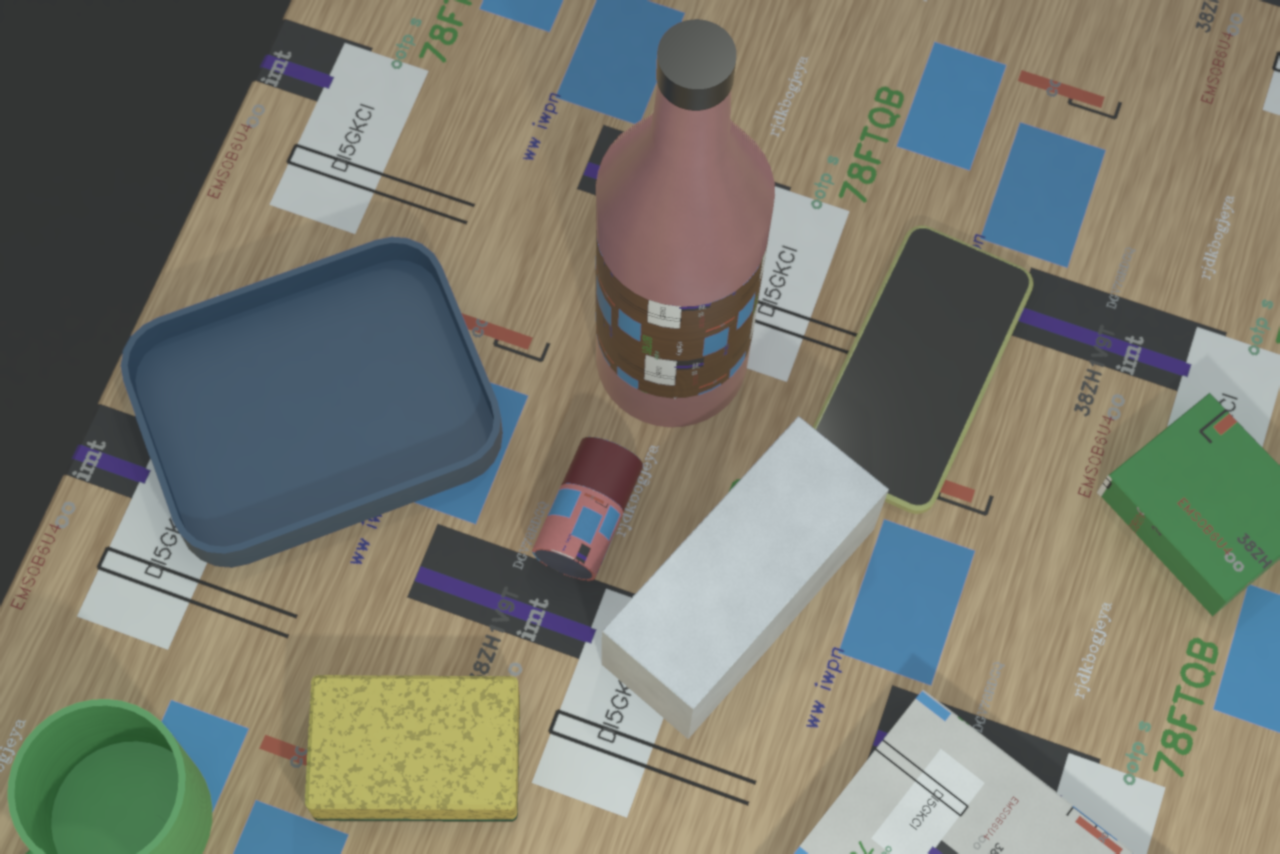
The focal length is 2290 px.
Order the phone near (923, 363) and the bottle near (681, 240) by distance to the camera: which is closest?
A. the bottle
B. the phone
A. the bottle
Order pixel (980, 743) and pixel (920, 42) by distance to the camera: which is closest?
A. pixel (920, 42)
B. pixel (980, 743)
B. pixel (980, 743)
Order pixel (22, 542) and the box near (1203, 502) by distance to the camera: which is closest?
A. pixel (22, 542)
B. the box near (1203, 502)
B. the box near (1203, 502)
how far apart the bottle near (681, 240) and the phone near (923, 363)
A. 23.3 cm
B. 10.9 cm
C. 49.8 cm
A. 23.3 cm
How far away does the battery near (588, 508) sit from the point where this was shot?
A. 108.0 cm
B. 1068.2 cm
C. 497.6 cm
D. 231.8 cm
A. 108.0 cm
